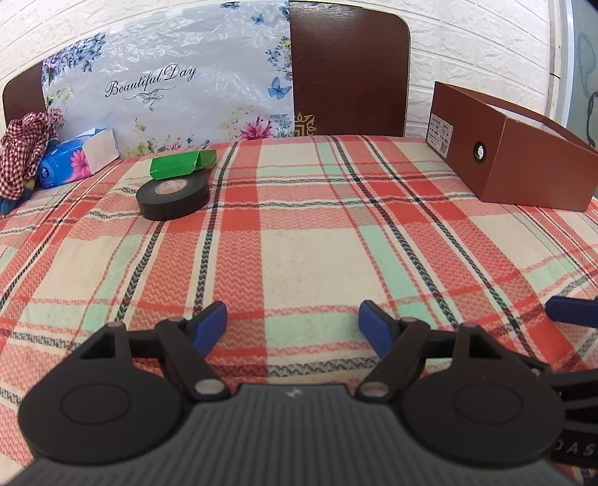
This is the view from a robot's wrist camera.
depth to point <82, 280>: 0.171 m.
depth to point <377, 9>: 0.336 m.
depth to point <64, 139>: 0.378 m.
